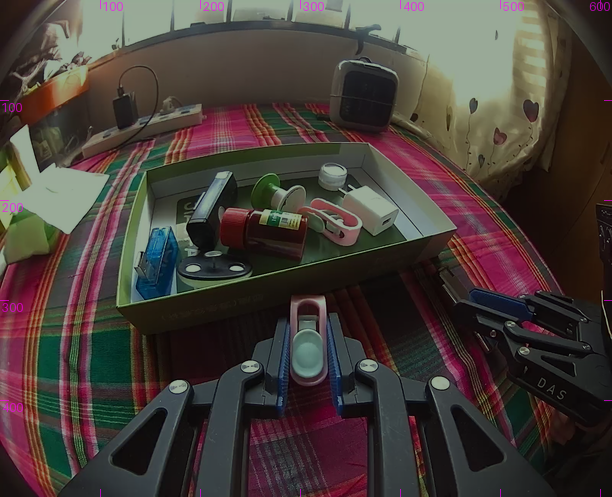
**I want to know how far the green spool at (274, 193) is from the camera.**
The green spool at (274, 193) sits 177 mm from the camera.

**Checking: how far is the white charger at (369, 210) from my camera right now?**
Seen from the camera, the white charger at (369, 210) lies at a depth of 185 mm.

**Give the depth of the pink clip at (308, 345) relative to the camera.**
The pink clip at (308, 345) has a depth from the camera of 103 mm.

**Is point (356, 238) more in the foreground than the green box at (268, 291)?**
No.

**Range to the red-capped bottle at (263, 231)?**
The red-capped bottle at (263, 231) is at a depth of 146 mm.

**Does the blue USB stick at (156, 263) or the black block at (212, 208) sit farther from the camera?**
Depth comparison of the blue USB stick at (156, 263) and the black block at (212, 208): the farther is the black block.

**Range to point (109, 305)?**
The camera's distance to point (109, 305) comes out to 125 mm.

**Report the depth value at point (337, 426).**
From where the picture was taken, point (337, 426) is about 103 mm away.

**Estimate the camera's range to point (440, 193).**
The camera is separated from point (440, 193) by 272 mm.

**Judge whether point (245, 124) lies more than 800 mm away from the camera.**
No.

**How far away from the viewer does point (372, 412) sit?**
Point (372, 412) has a depth from the camera of 61 mm.

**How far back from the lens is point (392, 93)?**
Point (392, 93) has a depth from the camera of 320 mm.

